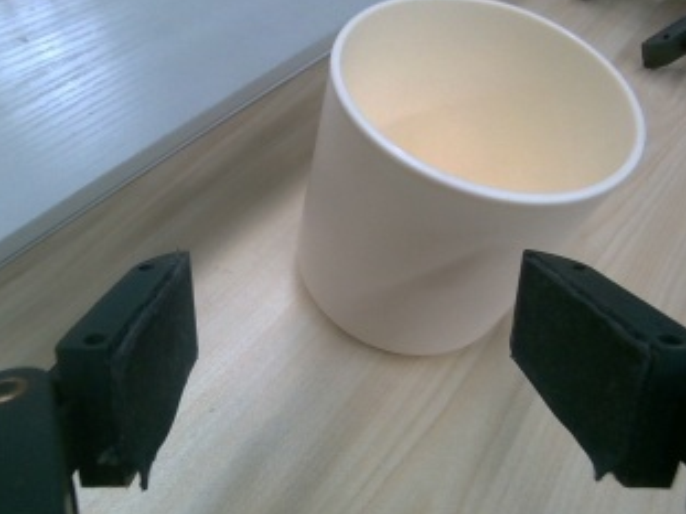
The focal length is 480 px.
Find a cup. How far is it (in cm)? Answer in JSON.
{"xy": [479, 135], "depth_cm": 17.7}
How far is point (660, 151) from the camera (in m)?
0.256
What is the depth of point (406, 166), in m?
0.102
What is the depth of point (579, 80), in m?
0.140
